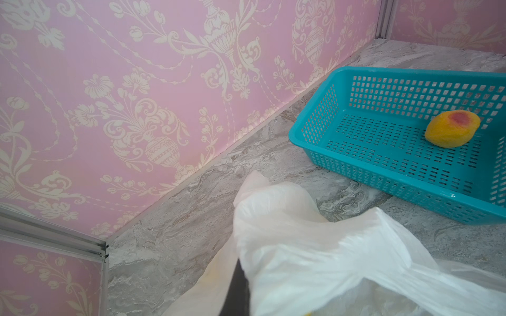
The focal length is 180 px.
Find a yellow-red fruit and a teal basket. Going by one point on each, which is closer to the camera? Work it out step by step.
Yellow-red fruit: at (452, 127), depth ~ 34.4 cm
Teal basket: at (357, 129), depth ~ 47.2 cm
Depths: 34.4 < 47.2
Answer: yellow-red fruit
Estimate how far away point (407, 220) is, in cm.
31.9
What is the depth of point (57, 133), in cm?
36.3
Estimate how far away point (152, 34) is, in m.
0.361
